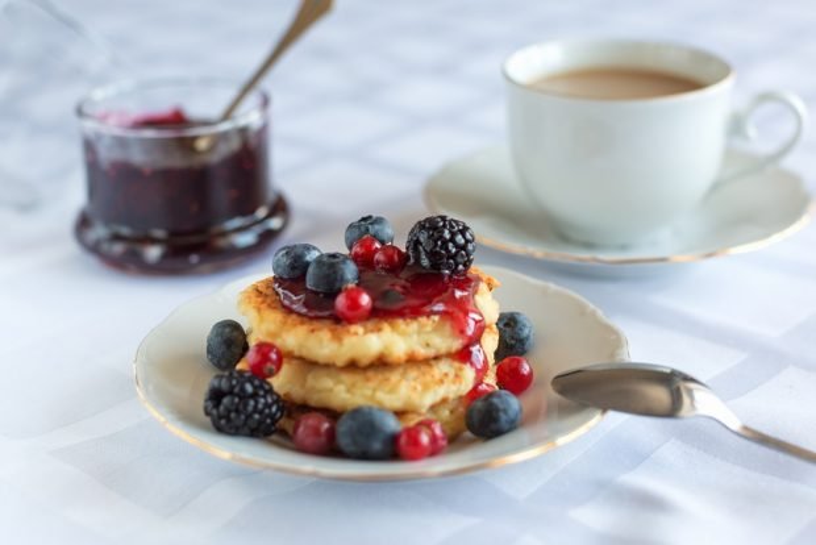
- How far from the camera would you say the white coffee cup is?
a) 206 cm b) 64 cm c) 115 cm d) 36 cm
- b)
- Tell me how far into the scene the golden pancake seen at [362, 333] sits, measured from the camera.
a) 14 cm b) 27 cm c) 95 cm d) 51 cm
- d)
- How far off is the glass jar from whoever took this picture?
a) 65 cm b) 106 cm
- a)
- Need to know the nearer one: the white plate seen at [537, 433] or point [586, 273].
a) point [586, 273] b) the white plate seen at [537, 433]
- b)
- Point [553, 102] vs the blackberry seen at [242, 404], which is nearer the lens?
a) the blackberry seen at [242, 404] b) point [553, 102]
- a)
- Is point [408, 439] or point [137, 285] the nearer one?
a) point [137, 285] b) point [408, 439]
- b)
